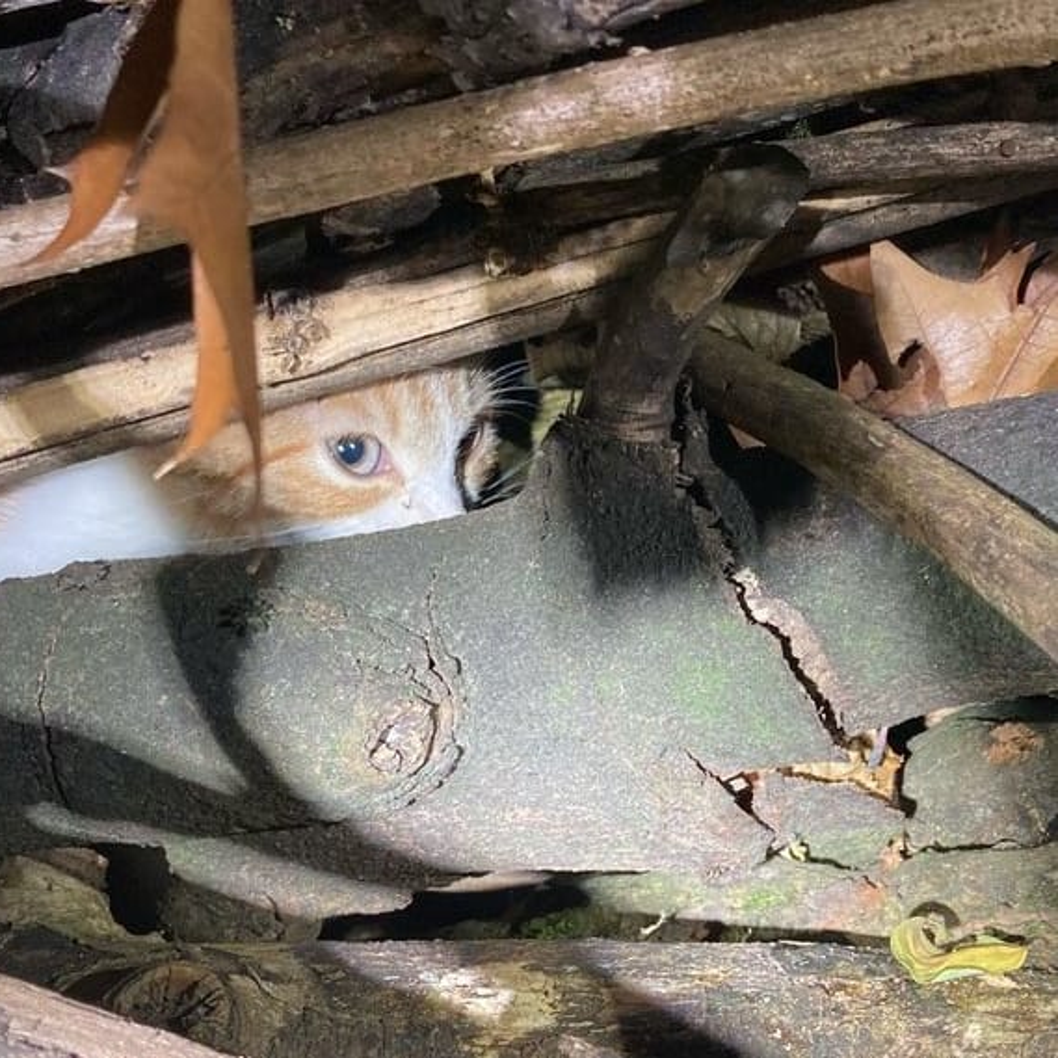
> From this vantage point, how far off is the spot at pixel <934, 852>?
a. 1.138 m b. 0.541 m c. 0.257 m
b. 0.541 m
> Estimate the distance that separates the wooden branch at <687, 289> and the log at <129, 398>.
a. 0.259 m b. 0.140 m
b. 0.140 m
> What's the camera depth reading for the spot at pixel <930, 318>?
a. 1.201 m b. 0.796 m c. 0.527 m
c. 0.527 m
